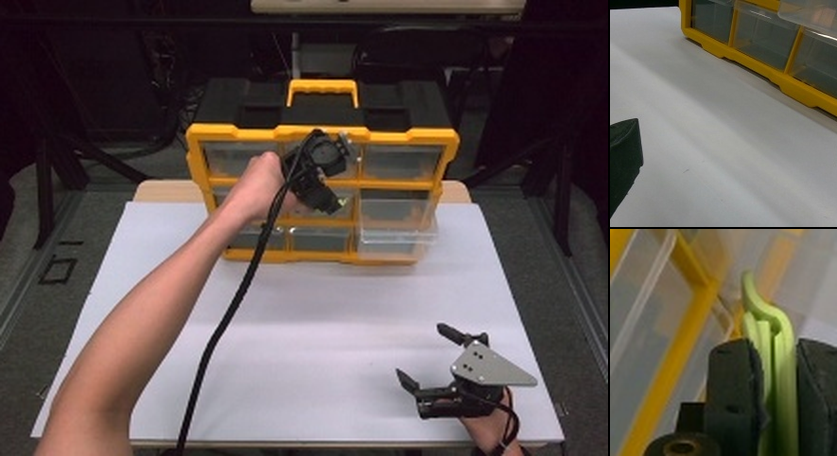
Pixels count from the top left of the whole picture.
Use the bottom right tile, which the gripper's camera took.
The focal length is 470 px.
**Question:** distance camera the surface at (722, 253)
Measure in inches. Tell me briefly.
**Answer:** 6.9 inches from the camera.

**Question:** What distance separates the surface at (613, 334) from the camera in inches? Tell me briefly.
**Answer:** Roughly 6.0 inches from the viewpoint.

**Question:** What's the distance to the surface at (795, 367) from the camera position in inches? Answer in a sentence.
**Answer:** It's 3.9 inches away.

